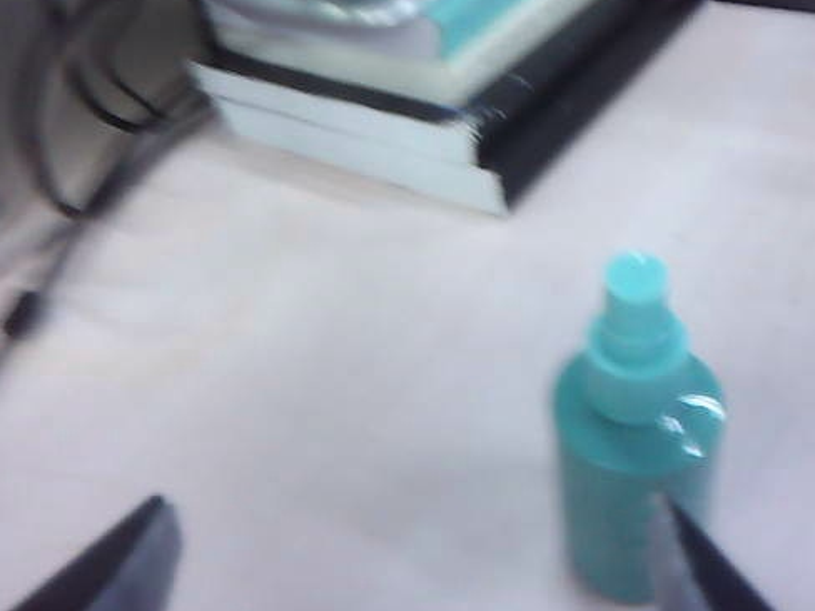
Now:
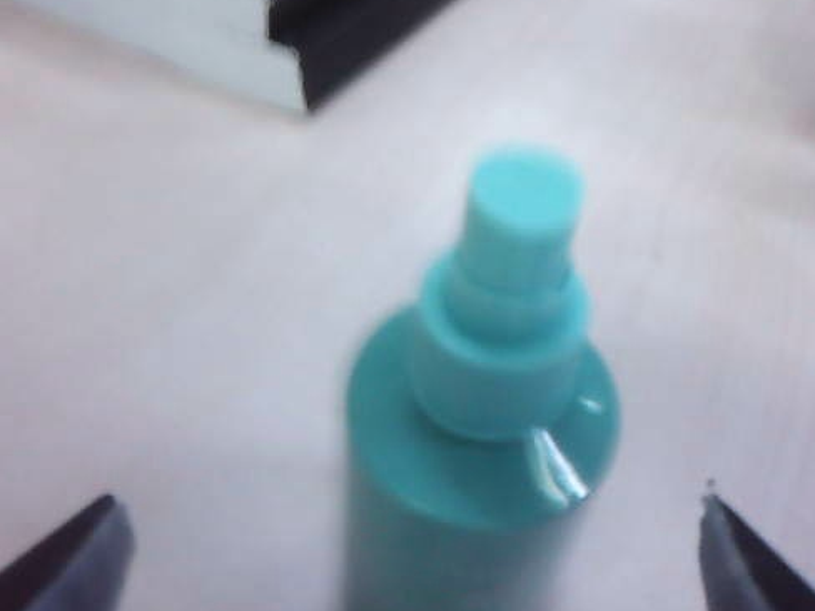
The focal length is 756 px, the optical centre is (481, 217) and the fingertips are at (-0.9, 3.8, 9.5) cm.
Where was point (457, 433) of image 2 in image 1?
[617, 421]
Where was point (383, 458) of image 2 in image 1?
[577, 439]
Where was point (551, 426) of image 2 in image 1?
[674, 413]
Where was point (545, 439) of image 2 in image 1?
[671, 421]
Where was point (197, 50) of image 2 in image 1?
[425, 178]
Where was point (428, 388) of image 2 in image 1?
[597, 395]
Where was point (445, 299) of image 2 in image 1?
[601, 342]
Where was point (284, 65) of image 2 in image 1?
[489, 182]
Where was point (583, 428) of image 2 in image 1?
[697, 412]
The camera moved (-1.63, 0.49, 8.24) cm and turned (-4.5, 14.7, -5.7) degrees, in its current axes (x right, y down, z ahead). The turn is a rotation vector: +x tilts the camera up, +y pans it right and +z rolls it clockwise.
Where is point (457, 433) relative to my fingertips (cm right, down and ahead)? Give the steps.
Same point in image 1: (617, 421)
Lens distortion: small
With the camera's turn undone = (617, 421) rotated by (4.5, -14.7, 5.7) degrees = (404, 359)
Shift in y = 359 − 433 = -74 px
Pixels from centre = 359 − 217 = 142 px
Depth = (focal length × move down − pixels from centre × move ahead) / shift = (756 × 0.49 − 142 × 8.24) / (-74) = (370.44 − 1170.08) / (-74) = -799.64 / (-74) = 10.8 cm
Right of the camera = (x − centre x) × depth / focal length = (457 − 481) × 10.8 / 756 = -0.3 cm
Down from the camera = (y − centre y) × depth / focal length = (433 − 217) × 10.8 / 756 = 3.1 cm
Offset = (right, down, depth) − fingertips = (-0.3, 3.1, 10.8) − (-0.9, 3.8, 9.5) = (0.6, -0.7, 1.3) cm
Would closing now pinch that exact spot? maybe
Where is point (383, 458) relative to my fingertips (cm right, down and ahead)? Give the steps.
Same point in image 1: (577, 439)
Lens distortion: small
With the camera's turn undone = (577, 439) rotated by (4.5, -14.7, 5.7) degrees = (363, 375)
Shift in y = 375 − 458 = -83 px
Pixels from centre = 375 − 217 = 158 px
Depth = (focal length × move down − pixels from centre × move ahead) / shift = (756 × 0.49 − 158 × 8.24) / (-83) = (370.44 − 1301.92) / (-83) = -931.48 / (-83) = 11.2 cm
Right of the camera = (x − centre x) × depth / focal length = (383 − 481) × 11.2 / 756 = -1.5 cm
Down from the camera = (y − centre y) × depth / focal length = (458 − 217) × 11.2 / 756 = 3.6 cm
Offset = (right, down, depth) − fingertips = (-1.5, 3.6, 11.2) − (-0.9, 3.8, 9.5) = (-0.6, -0.2, 1.7) cm
Would closing now pinch that exact spot? no
